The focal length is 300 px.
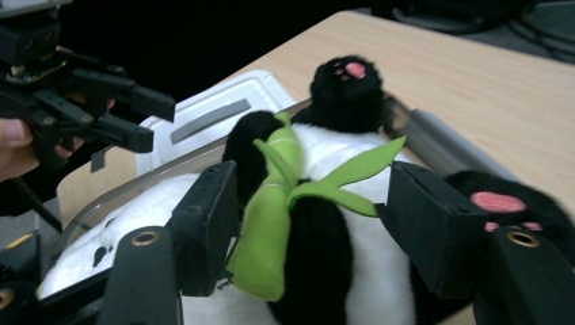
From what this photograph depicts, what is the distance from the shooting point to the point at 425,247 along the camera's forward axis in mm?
77

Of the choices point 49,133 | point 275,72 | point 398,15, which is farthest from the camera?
point 398,15

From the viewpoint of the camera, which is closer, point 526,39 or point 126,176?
point 126,176

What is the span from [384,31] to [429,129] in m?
0.399

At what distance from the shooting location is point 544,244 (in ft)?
0.203

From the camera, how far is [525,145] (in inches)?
11.67

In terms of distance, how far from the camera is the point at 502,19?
149.8 centimetres

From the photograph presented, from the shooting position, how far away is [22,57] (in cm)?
21.1

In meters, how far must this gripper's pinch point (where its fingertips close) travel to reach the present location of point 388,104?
0.113

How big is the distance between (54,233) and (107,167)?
110.8 cm

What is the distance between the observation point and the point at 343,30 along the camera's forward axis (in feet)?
1.780

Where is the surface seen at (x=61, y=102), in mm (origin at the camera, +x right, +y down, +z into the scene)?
(-171, -45, 221)

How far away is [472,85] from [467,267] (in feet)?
1.235

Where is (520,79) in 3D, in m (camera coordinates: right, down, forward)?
(0.286, -0.102, 0.359)

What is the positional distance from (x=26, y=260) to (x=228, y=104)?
1.224m

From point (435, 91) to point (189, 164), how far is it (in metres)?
0.327

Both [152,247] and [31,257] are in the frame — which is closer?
[152,247]

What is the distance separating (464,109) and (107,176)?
1.575 feet

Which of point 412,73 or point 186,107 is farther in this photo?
point 186,107

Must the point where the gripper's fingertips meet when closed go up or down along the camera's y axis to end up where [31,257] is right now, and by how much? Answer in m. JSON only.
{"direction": "down", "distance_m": 0.365}

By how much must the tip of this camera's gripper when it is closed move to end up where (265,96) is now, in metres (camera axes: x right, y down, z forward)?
(-0.043, -0.108, 0.343)

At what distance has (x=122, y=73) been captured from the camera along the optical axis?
11.02 inches

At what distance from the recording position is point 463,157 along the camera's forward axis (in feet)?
0.515

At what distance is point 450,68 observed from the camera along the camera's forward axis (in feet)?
1.319

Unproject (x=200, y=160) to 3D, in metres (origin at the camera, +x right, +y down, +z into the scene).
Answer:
(-0.061, -0.001, 0.205)

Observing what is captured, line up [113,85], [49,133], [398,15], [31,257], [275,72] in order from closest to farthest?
1. [49,133]
2. [113,85]
3. [275,72]
4. [31,257]
5. [398,15]

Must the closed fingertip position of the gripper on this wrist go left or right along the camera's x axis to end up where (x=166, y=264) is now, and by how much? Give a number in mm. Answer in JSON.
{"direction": "left", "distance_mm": 32}
